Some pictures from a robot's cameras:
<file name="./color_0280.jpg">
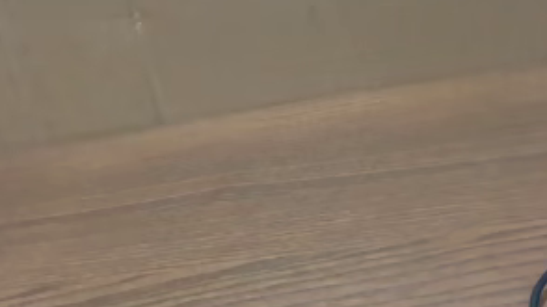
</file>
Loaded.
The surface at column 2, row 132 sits 66.7 cm from the camera.
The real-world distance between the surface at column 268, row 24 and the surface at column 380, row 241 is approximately 27.9 cm.
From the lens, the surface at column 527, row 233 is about 38.6 cm away.
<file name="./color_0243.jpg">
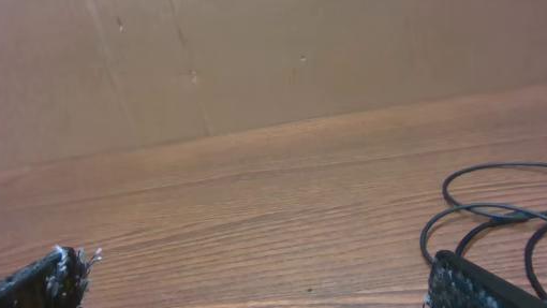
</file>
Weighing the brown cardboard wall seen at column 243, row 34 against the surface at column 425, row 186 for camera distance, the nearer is the surface at column 425, row 186.
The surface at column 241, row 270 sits 34.3 cm from the camera.
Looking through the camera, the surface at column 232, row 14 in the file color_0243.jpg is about 55.2 cm away.
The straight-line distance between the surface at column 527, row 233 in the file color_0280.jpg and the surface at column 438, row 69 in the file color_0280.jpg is 26.9 cm.
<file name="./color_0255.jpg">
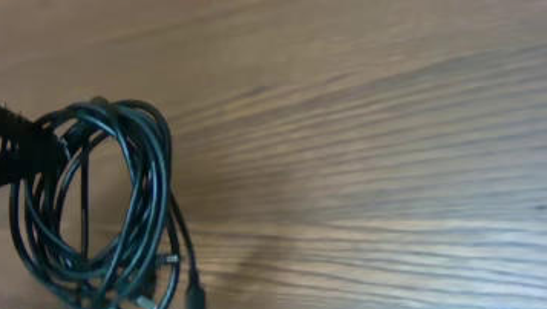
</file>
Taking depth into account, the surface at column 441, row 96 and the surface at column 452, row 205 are 8.0 cm apart.
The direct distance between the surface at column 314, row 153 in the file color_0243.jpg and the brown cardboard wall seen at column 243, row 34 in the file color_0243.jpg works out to 23.0 cm.
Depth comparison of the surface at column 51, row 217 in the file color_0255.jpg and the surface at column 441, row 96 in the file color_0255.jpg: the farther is the surface at column 441, row 96 in the file color_0255.jpg.
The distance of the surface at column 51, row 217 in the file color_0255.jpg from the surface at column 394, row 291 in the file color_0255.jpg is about 21.6 cm.
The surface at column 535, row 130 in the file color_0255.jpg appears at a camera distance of 31.2 cm.
